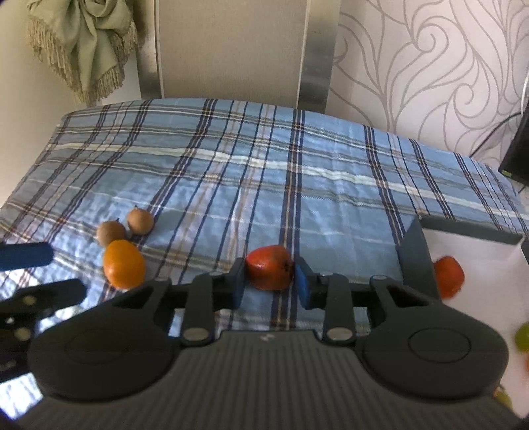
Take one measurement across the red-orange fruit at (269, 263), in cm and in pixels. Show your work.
Physical size ≈ 2.7 cm
Edge pixels: (268, 245), (271, 291)
Size in pixels = √((271 − 268)² + (291 − 245)²) = 46 px
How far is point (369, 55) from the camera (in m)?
0.384
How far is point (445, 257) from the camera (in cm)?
15.1
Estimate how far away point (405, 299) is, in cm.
7.1
